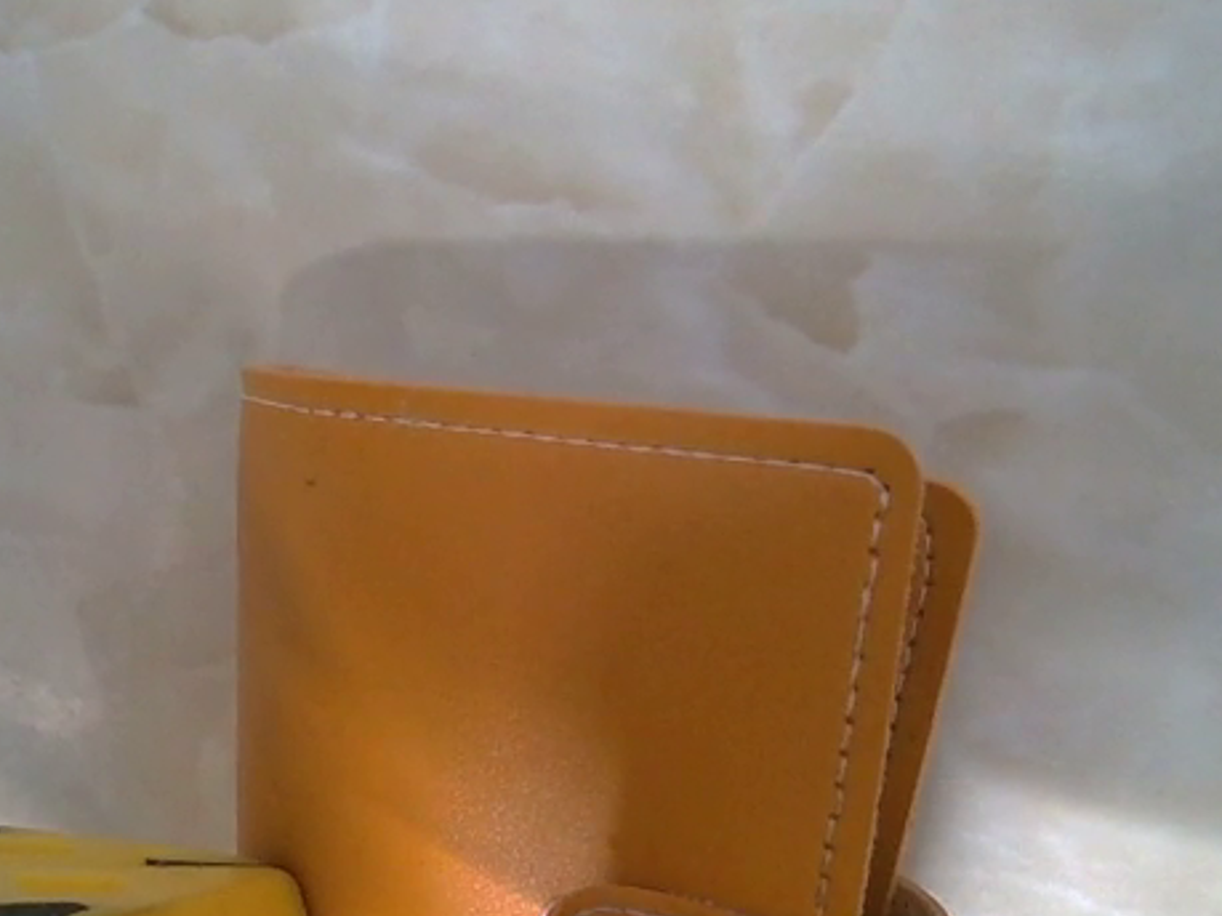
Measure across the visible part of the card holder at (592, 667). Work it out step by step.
Actual span ≈ 7.4 cm
Opposite edges: (242, 684), (928, 746)
Apparent span = sqrt((928 - 242)^2 + (746 - 684)^2) = 689 px
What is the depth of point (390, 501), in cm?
10.4
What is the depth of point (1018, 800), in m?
0.110
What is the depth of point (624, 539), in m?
0.094
